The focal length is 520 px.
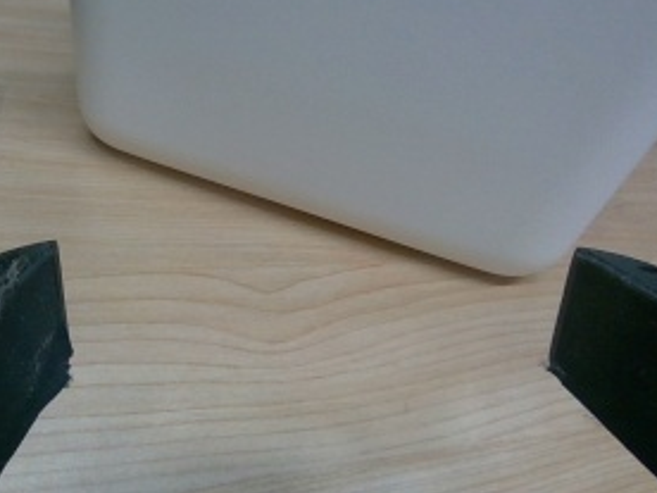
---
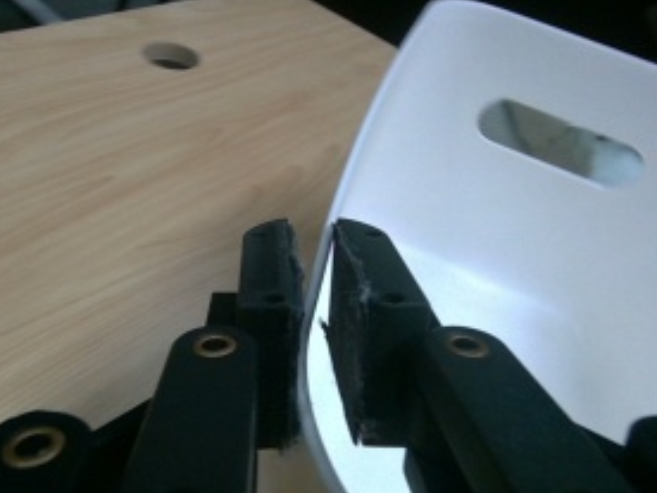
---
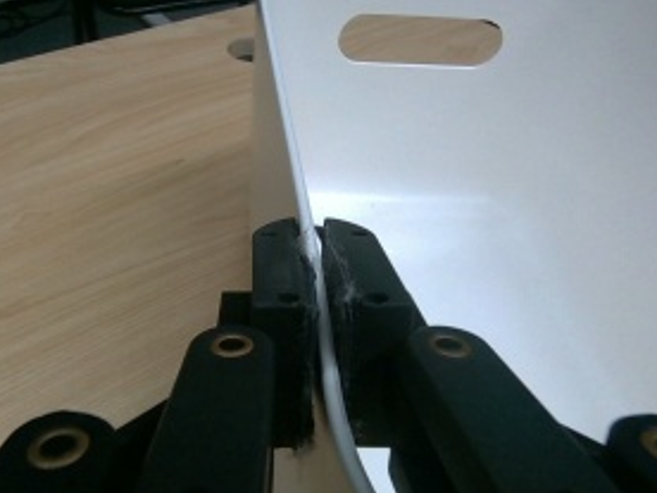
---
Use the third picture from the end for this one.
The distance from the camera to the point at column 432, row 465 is 6.6 in.
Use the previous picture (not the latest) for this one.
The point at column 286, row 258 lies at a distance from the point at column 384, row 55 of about 20.3 in.
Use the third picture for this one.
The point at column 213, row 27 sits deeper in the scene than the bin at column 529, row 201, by 7.1 in.
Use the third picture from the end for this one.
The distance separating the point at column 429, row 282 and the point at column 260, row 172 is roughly 3.5 in.
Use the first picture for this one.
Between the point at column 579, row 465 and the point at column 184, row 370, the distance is 5.4 in.
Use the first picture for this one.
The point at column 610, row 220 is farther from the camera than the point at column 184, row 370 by 6.3 in.
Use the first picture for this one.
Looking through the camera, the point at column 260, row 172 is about 9.0 in away.
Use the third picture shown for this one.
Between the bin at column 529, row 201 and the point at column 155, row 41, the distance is 13.5 in.
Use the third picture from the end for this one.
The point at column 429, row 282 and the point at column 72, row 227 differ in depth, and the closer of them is the point at column 72, row 227.
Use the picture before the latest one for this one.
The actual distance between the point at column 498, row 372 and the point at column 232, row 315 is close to 1.6 in.
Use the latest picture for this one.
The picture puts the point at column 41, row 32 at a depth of 66.1 in.
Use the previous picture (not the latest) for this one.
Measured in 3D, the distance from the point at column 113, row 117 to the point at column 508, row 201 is 10.4 in.
